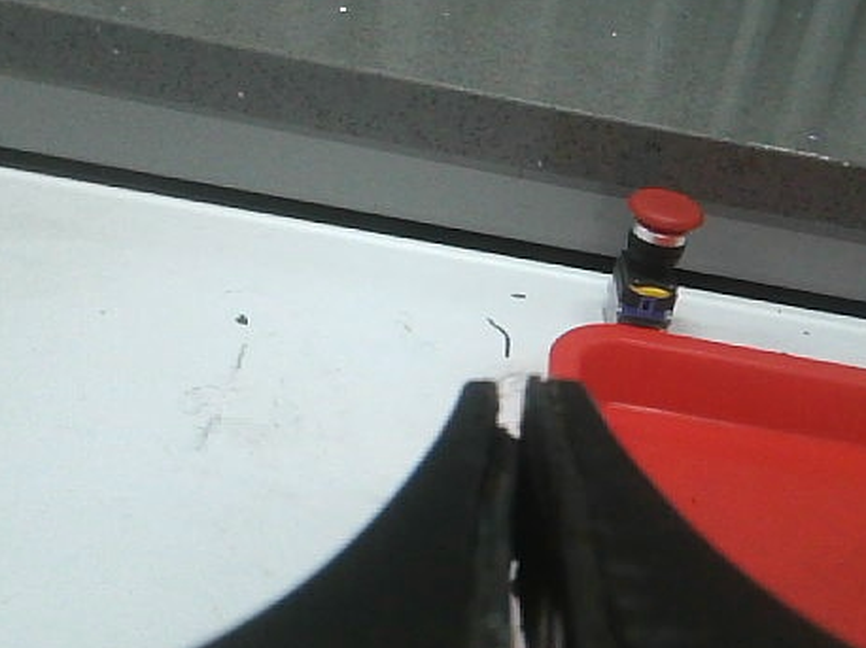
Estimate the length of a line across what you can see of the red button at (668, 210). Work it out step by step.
True span ~ 3.6 cm
Endpoints: (632, 210), (702, 210)
Span in pixels = 702 - 632 = 70 px
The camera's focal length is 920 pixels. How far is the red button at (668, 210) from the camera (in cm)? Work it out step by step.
Depth = focal length * true span / span in pixels = 920 * 3.6 / 70 = 47.3 cm
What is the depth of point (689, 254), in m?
0.56
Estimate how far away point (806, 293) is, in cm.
57.0
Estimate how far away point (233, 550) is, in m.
0.32
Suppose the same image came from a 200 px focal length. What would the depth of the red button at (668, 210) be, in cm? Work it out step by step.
Depth = focal length * true span / span in pixels = 200 * 3.6 / 70 = 10.3 cm
